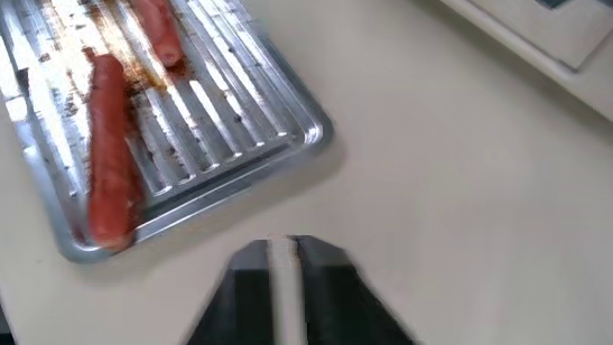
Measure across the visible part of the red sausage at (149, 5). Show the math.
Real span ≈ 1.9 cm
Edges: (137, 10), (166, 0)
Span in pixels = √((166 - 137)² + (10 - 0)²) = 31 px
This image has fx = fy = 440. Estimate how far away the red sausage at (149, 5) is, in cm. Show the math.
Distance from the camera = focal length · real span / span in pixels = 440 · 1.9 / 31 = 27.0 cm
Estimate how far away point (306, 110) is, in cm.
24.2
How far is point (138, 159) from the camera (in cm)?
23.1
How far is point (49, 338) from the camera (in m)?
0.192
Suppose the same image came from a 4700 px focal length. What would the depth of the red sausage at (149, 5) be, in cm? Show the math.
Distance from the camera = focal length · real span / span in pixels = 4700 · 1.9 / 31 = 288.1 cm
